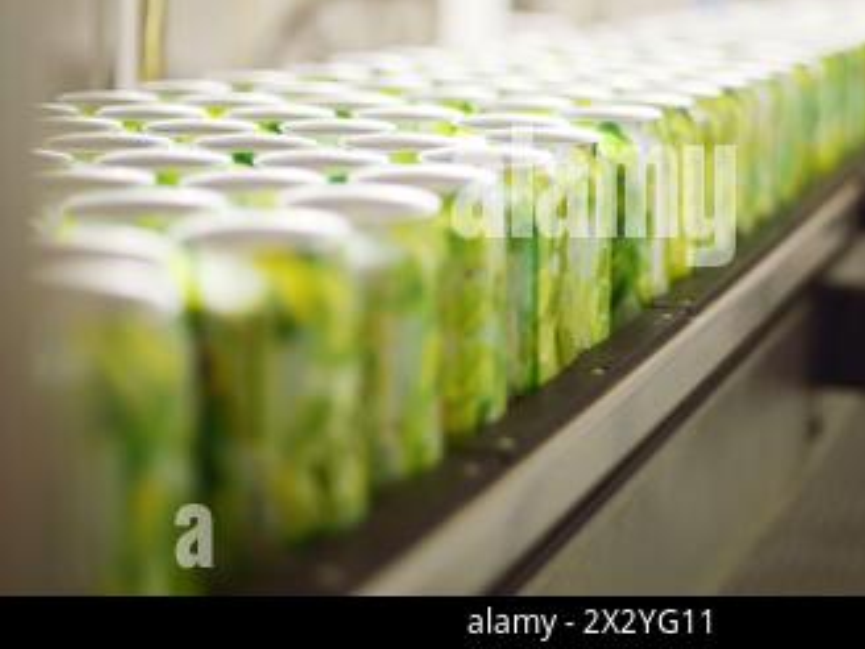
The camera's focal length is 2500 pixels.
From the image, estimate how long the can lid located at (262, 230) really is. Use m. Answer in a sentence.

The real-world length of the can lid located at (262, 230) comes to approximately 0.064m.

